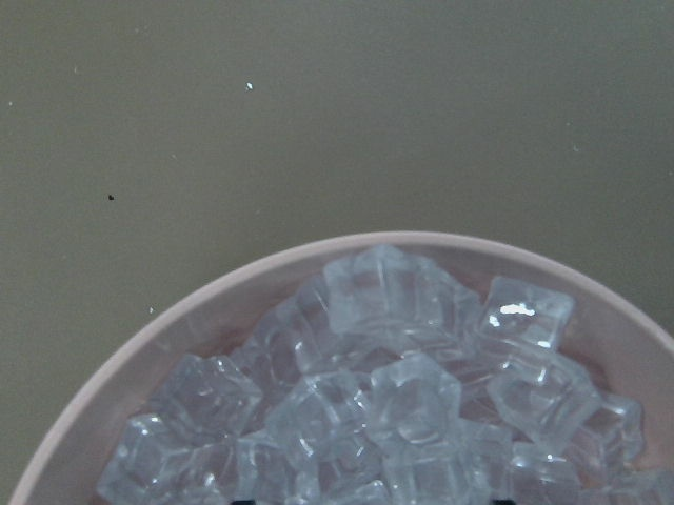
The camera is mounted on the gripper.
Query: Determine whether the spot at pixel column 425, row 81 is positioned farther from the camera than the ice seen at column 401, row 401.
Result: yep
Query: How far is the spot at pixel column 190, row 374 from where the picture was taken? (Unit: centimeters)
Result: 14.5 cm
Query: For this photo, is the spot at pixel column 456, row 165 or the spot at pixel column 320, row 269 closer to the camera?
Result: the spot at pixel column 320, row 269
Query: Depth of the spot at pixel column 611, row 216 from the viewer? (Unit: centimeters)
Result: 23.3 cm
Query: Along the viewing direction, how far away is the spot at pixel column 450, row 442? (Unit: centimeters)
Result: 14.9 cm
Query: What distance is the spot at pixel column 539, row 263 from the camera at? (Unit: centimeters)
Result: 22.7 cm
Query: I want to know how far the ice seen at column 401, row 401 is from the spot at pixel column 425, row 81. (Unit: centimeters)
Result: 15.7 cm
